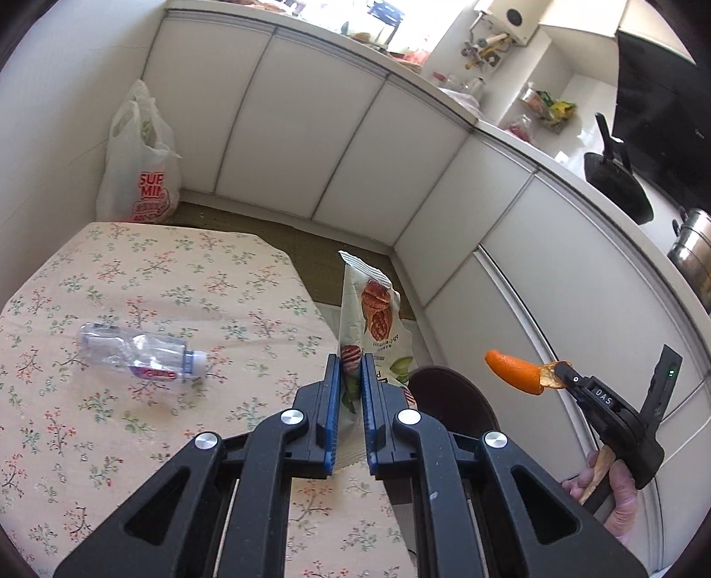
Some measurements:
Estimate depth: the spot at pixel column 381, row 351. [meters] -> Close to 0.135 m.
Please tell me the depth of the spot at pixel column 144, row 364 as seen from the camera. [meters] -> Looks like 0.238 m.
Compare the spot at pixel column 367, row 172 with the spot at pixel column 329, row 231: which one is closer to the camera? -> It looks like the spot at pixel column 367, row 172 is nearer.
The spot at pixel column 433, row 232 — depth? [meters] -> About 1.034 m.
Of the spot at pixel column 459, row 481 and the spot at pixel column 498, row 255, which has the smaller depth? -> The spot at pixel column 459, row 481 is nearer.
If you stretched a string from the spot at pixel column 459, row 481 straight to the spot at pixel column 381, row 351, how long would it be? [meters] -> Around 0.089 m, point to point.
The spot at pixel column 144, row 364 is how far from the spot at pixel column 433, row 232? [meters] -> approx 1.007 m
